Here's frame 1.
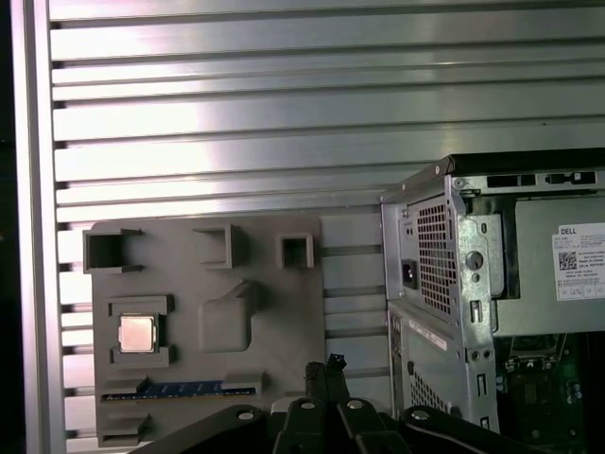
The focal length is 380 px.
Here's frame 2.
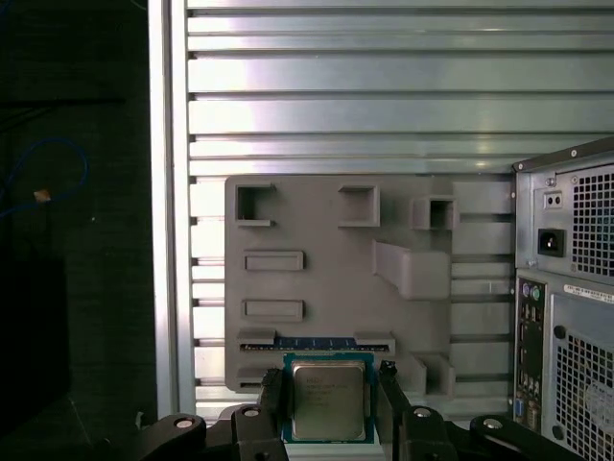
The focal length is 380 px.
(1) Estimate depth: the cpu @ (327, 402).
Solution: 0.152 meters
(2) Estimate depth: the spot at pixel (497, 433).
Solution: 0.101 meters
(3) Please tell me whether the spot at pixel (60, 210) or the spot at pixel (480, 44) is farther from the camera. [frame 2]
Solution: the spot at pixel (60, 210)
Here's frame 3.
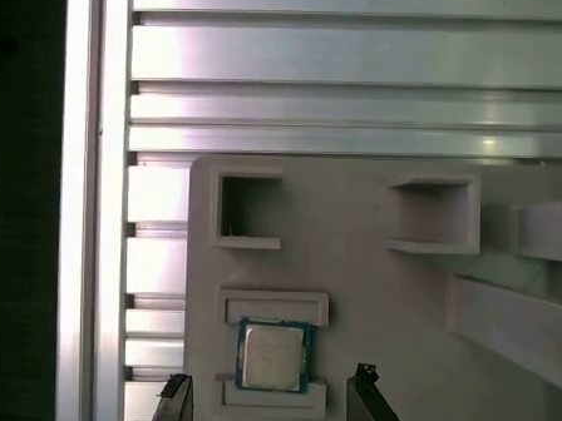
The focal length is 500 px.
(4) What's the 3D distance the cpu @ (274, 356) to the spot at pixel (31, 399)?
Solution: 1.064 meters
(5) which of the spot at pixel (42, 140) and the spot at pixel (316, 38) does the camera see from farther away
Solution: the spot at pixel (42, 140)
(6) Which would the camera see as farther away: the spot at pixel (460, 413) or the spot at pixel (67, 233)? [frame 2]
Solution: the spot at pixel (67, 233)
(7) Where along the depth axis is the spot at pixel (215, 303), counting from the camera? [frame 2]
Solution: 0.375 meters
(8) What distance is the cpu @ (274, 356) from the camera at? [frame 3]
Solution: 0.257 meters
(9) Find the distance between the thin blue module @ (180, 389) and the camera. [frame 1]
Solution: 0.340 meters
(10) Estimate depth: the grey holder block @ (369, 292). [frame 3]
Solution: 0.276 meters
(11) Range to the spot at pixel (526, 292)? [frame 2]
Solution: 0.349 meters
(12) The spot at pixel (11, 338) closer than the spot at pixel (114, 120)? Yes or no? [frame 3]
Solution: no
